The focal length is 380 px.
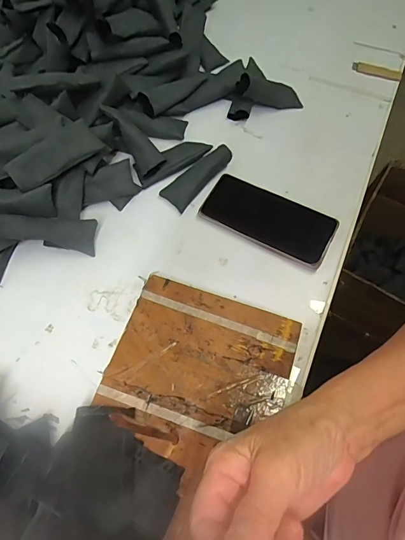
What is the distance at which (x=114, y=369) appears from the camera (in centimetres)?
38.5

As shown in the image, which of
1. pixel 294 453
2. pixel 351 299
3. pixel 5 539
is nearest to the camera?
pixel 294 453

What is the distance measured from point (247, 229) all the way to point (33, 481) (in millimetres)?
334

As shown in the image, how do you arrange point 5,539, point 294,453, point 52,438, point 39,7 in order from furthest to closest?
point 39,7 → point 52,438 → point 5,539 → point 294,453

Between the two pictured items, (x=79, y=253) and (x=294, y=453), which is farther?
(x=79, y=253)

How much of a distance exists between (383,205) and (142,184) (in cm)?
72.1

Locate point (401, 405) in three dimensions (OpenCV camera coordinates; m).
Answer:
(0.131, 0.089, 0.248)

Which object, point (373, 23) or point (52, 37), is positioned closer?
point (52, 37)

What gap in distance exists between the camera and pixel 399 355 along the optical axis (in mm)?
259

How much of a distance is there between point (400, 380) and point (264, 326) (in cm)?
16.8

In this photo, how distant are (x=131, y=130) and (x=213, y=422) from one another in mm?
360

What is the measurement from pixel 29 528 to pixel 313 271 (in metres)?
0.366

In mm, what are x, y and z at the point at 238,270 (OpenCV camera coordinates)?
(43, 0, 450)

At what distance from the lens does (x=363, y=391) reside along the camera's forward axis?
24.7 centimetres

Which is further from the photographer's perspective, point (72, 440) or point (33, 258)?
point (33, 258)

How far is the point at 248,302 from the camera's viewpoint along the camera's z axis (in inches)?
16.99

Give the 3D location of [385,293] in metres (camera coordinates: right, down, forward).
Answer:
(0.350, 0.046, 0.723)

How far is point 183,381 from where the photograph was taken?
1.242ft

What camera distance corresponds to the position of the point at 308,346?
1.335 feet

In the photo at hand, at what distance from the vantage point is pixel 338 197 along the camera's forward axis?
1.661ft

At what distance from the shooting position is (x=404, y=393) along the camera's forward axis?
0.249 meters

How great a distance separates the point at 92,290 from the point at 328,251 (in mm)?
282

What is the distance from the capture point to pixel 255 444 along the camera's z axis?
0.722 ft
